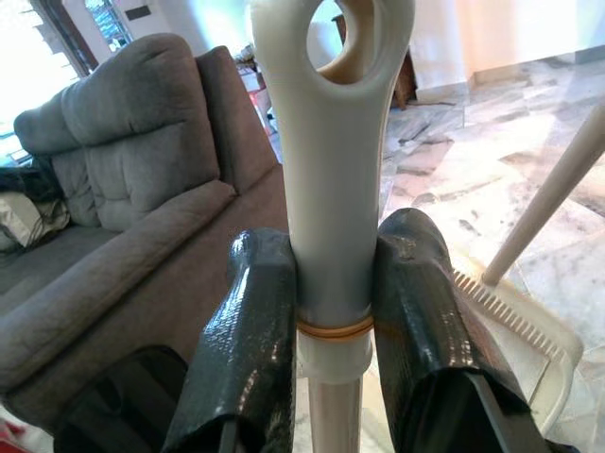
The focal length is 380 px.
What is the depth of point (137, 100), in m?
0.961
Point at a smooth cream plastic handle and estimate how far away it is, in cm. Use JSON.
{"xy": [331, 108], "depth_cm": 6.6}
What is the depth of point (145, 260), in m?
0.867
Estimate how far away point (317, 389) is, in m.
0.116
